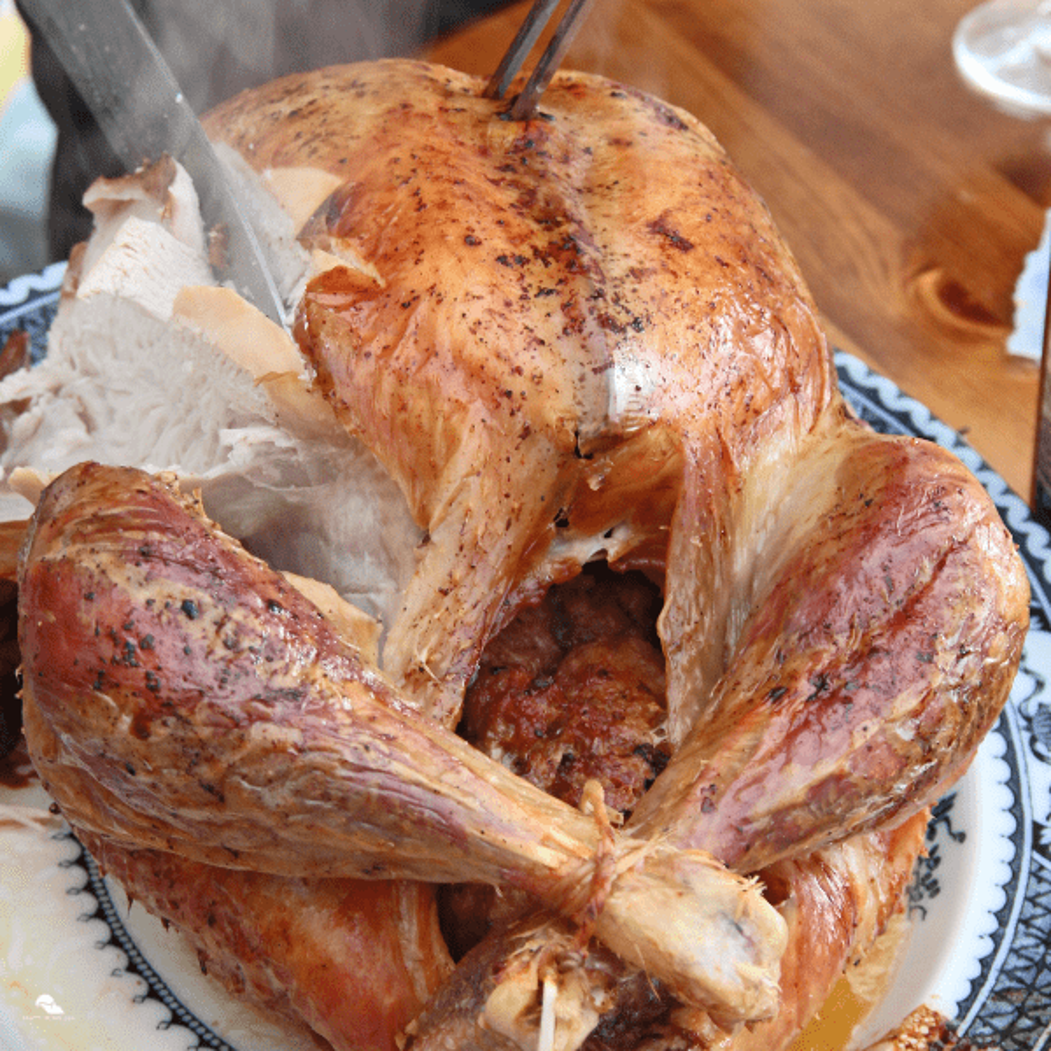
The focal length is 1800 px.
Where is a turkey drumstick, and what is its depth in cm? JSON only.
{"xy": [314, 743], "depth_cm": 41.5}
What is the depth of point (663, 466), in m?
0.459
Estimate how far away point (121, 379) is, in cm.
52.8
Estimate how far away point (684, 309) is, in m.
0.464
